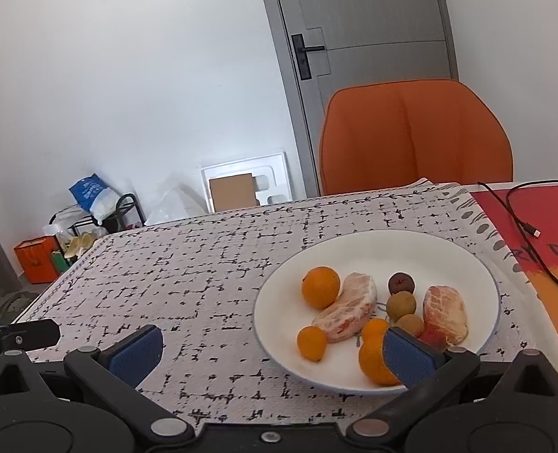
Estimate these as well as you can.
Has the spot at (56, 45) got more than 60 centimetres of space between it and the camera? Return a boolean.
true
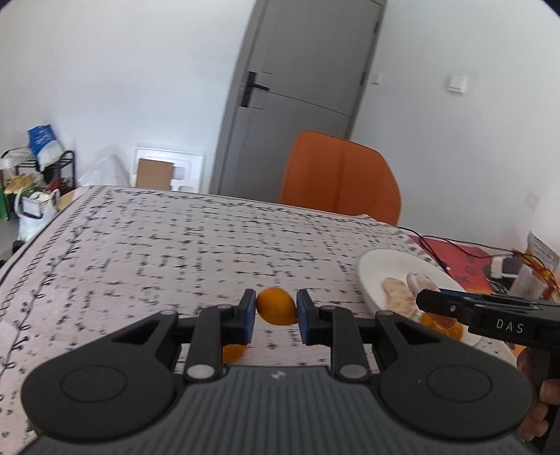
Has the spot at (348, 280) got more than 20 centimetres of space between it and the camera? Return a boolean.
true
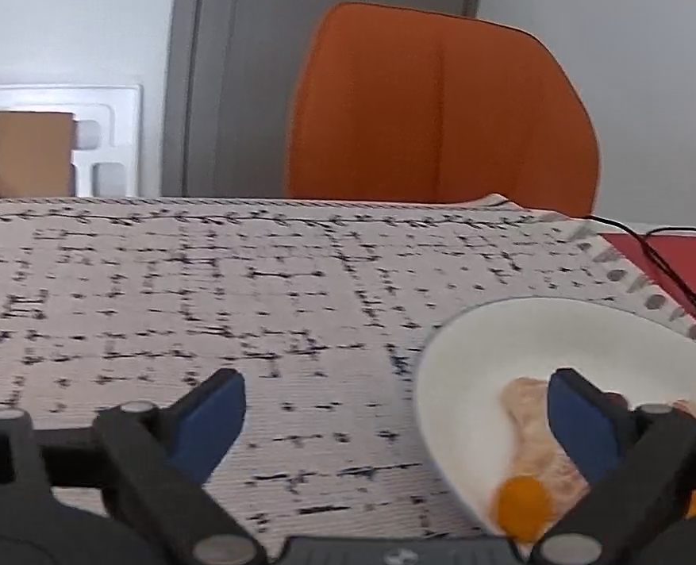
Has the spot at (659, 264) got more than 90 centimetres of space between it and the camera? Return a boolean.
false
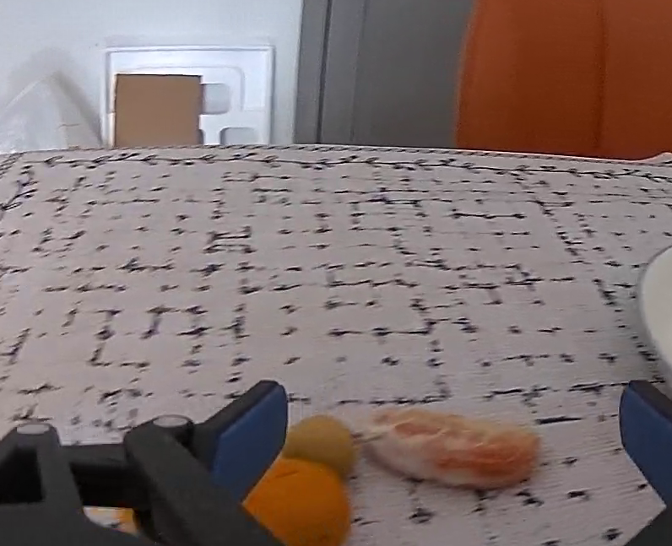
Has the spot at (617, 527) got more than 50 centimetres of space between it and the camera? Return a boolean.
false
